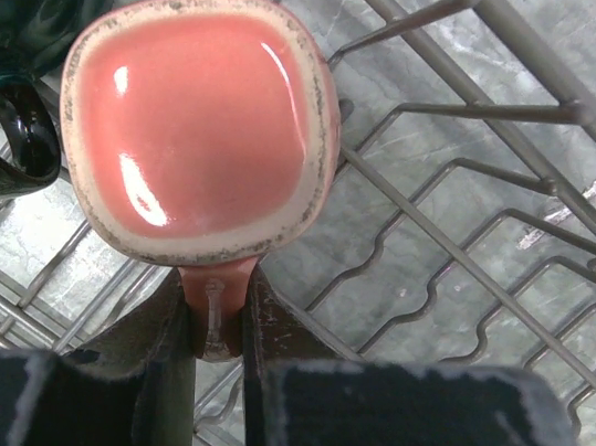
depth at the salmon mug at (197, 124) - 3.0 inches
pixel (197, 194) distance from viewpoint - 3.1 inches
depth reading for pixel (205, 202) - 3.1 inches
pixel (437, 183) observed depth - 7.4 inches
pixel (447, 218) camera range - 7.5 inches
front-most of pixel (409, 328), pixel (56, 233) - Pixel (56, 233)
